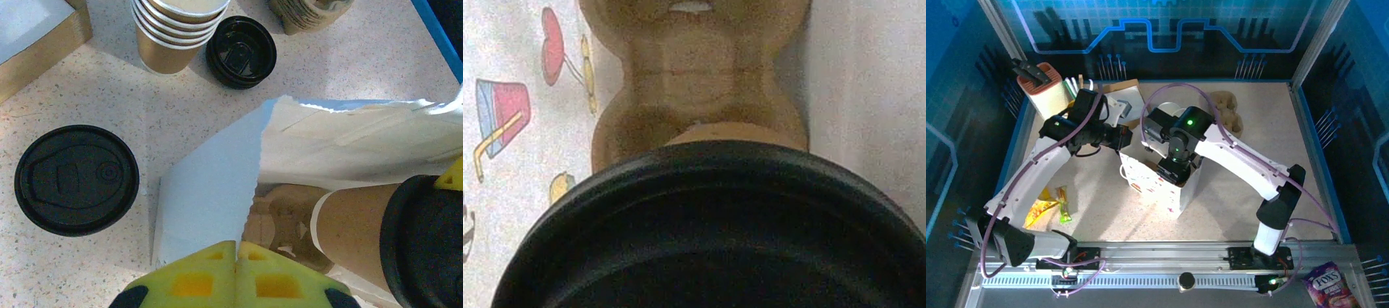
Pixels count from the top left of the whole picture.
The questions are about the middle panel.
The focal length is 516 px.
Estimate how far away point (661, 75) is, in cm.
24.1
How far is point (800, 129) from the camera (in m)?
0.257
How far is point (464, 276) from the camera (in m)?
0.136
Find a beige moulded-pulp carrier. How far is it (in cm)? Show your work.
Pixel: (690, 21)
Edges: (589, 24), (802, 24)
Size in pixels = 802 - 589 = 213 px
Real size ~ 9.9 cm
Depth = focal length * real size / size in pixels = 516 * 9.9 / 213 = 24.0 cm
